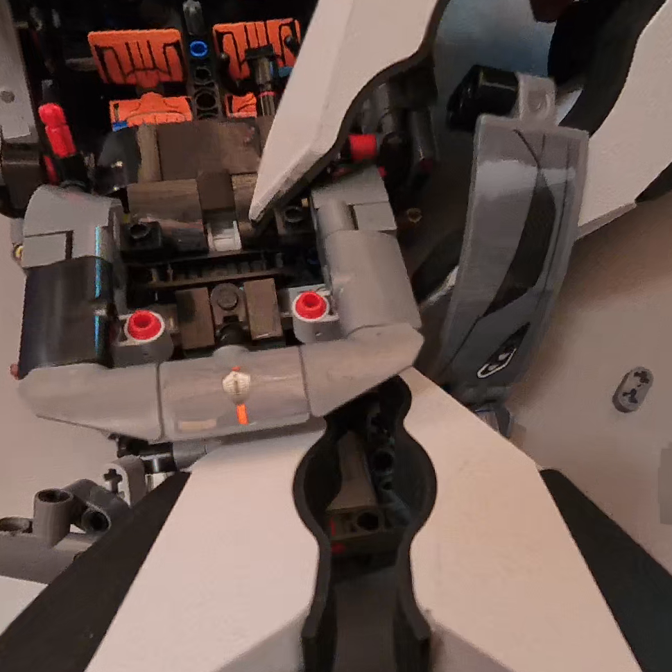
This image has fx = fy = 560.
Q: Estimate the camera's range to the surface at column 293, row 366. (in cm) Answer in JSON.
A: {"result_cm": 9.7}
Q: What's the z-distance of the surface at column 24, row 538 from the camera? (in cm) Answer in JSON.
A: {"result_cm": 11.4}
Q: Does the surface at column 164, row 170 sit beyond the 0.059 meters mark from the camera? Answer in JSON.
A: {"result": true}
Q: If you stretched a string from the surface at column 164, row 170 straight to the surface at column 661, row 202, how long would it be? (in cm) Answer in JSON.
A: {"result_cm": 16.4}
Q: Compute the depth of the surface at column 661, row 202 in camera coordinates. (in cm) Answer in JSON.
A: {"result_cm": 19.7}
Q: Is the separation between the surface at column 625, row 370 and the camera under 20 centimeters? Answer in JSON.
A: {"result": true}
